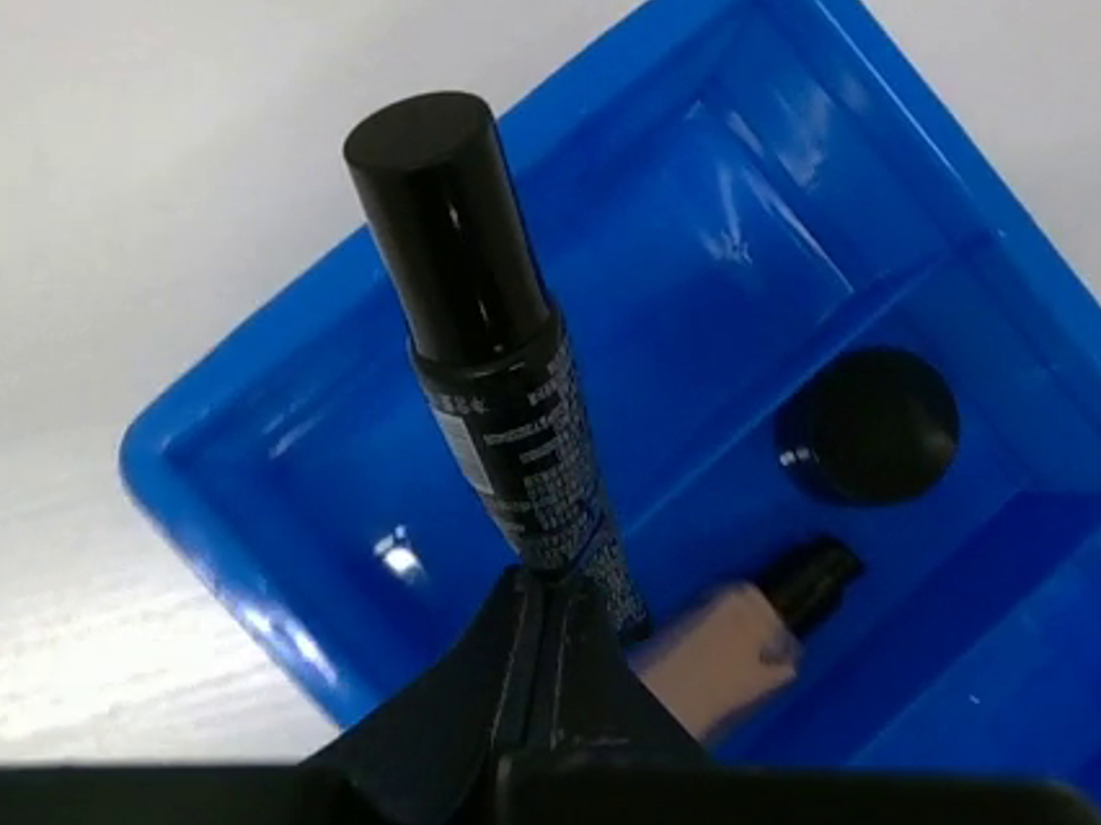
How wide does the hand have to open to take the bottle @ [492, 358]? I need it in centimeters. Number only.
1.7
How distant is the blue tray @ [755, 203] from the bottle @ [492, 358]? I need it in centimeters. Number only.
22.2
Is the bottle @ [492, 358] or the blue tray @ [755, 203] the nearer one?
bottle
